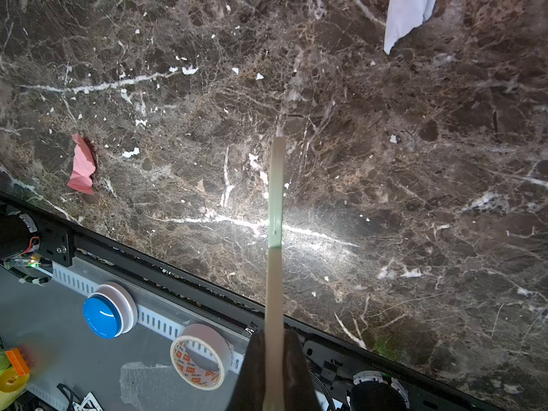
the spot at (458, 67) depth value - 8 in
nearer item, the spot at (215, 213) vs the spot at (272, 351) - the spot at (272, 351)
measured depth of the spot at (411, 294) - 10 in
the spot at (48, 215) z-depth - 16 in
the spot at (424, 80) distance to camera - 8 in
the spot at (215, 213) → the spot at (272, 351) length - 9 in
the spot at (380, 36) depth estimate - 8 in
